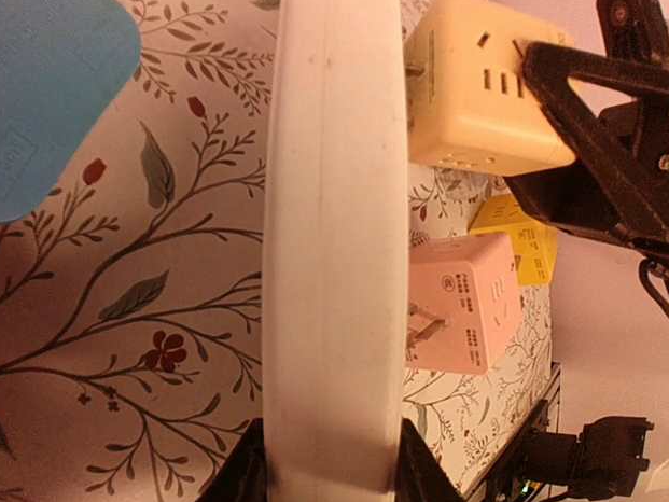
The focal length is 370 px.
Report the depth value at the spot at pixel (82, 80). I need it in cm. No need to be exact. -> 7 centimetres
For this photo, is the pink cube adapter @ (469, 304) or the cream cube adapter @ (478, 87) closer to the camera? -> the cream cube adapter
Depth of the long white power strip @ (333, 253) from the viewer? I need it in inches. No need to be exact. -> 3 inches
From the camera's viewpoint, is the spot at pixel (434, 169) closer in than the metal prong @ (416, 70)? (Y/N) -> N
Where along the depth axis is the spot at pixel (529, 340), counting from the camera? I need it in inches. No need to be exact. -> 15 inches
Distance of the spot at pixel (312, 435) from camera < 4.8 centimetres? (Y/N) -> N
